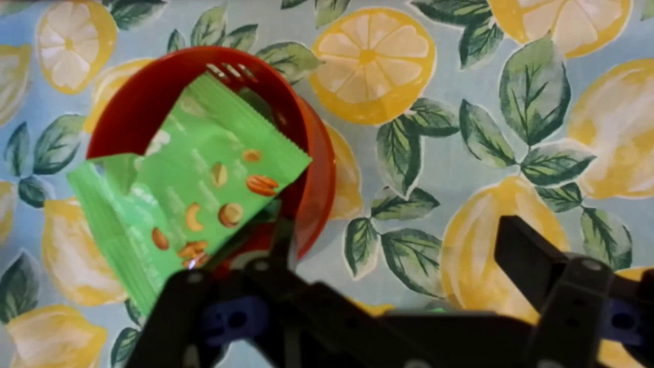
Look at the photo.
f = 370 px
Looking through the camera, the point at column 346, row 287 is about 8.9 inches away.
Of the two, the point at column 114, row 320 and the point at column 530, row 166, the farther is the point at column 114, row 320.
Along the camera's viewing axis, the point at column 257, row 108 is 8.8 inches out.
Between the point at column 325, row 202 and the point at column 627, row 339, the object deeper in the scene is the point at column 325, row 202.
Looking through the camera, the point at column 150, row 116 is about 8.3 inches away.
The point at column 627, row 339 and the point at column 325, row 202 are 5.4 inches apart.
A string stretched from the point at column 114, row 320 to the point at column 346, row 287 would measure 6.4 inches.
